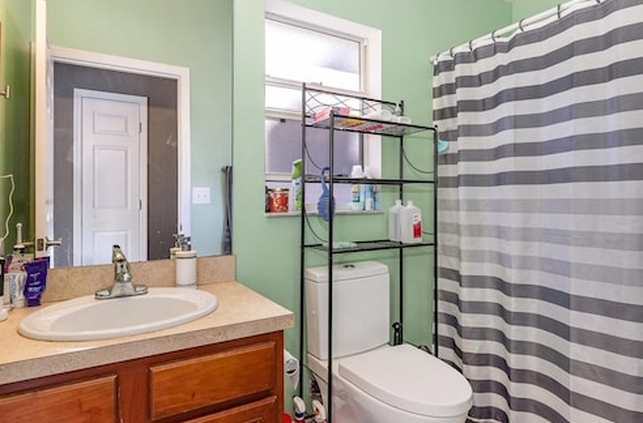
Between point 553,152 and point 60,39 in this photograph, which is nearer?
point 60,39

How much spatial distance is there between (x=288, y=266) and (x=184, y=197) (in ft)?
1.78

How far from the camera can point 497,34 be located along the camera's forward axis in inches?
70.4

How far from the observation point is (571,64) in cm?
151

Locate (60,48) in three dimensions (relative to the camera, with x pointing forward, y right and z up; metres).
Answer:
(1.32, -0.89, 0.56)

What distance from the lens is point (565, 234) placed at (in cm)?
158

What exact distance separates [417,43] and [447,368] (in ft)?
5.45

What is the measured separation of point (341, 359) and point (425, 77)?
5.07 feet

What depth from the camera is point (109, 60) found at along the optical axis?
1.39m

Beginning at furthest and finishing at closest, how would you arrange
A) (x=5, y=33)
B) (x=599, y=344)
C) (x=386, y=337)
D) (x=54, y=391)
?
1. (x=386, y=337)
2. (x=599, y=344)
3. (x=5, y=33)
4. (x=54, y=391)

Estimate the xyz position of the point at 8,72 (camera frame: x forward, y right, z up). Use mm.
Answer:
(1225, -987, 441)

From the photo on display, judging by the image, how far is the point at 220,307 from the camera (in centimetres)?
123

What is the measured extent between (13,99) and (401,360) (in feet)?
5.57

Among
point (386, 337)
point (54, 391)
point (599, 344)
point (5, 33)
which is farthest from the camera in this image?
point (386, 337)

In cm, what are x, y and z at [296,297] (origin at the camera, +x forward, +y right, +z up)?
(178, -11, -39)

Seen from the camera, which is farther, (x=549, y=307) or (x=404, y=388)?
(x=549, y=307)

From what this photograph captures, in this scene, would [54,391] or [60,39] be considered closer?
[54,391]

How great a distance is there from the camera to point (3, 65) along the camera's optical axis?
1206 millimetres

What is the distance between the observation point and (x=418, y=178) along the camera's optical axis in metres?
2.12

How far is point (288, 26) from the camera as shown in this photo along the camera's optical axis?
6.17 ft

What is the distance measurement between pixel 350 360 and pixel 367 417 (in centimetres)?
24

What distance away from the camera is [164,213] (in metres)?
1.50

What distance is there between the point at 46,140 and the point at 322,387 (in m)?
1.44
